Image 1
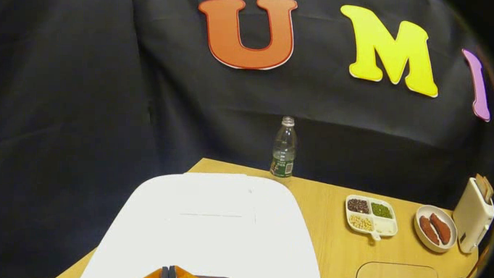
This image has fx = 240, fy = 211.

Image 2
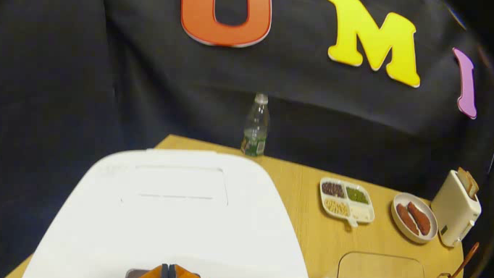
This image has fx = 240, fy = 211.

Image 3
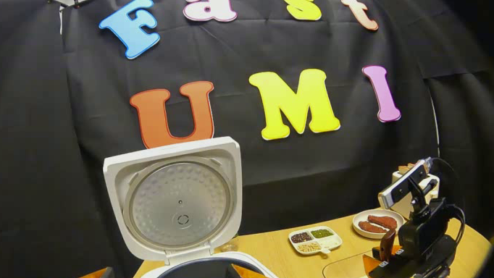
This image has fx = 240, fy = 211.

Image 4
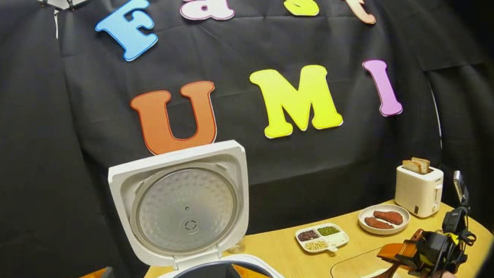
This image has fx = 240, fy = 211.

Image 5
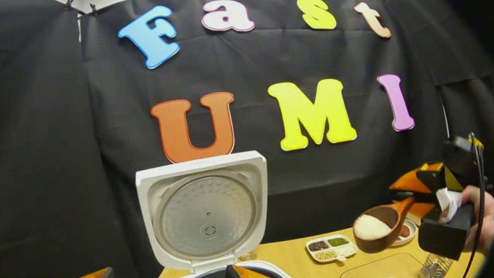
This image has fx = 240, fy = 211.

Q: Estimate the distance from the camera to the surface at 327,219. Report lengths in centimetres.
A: It's about 82.2 cm away.
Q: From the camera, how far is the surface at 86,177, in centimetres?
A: The surface at 86,177 sits about 63.8 cm away.
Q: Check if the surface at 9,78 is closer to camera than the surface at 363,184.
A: yes
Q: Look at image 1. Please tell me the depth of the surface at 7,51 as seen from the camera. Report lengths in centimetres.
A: Approximately 32.8 cm.
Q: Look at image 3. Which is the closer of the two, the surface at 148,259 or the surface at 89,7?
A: Going with the surface at 148,259.
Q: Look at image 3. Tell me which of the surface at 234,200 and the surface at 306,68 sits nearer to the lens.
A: The surface at 234,200 is the nearer one.
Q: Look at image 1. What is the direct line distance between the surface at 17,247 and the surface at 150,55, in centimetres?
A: It comes to 91.1 cm.
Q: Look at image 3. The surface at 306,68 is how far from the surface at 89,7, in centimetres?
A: Roughly 99.0 cm in a straight line.
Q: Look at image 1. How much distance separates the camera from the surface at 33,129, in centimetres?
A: 44.8 cm or so.
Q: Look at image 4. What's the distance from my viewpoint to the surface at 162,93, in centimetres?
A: Around 77.4 cm.
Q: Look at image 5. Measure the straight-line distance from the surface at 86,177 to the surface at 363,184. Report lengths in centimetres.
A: Close to 105.6 cm.
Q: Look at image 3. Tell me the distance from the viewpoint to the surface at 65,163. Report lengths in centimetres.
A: Depth: 59.8 cm.
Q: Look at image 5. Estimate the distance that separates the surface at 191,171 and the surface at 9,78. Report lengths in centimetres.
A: roughly 69.0 cm
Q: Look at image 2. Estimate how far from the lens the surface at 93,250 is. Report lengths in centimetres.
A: The surface at 93,250 sits about 13.8 cm away.
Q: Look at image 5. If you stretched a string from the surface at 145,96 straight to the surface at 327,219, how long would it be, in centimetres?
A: I'd say 87.8 cm.
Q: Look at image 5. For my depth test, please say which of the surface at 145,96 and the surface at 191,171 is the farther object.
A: The more distant is the surface at 145,96.
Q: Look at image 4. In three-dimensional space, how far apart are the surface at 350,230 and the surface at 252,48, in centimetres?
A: Roughly 76.5 cm.
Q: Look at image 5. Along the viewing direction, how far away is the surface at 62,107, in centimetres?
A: Roughly 60.1 cm.
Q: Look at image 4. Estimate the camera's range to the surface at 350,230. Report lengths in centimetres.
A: That's 61.7 cm.
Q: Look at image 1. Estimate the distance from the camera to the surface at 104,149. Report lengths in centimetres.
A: It's roughly 64.6 cm from the lens.
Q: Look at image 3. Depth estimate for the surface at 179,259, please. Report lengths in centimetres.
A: Its depth is about 36.1 cm.
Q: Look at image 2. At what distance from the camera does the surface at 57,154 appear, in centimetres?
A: Maybe 53.7 cm.
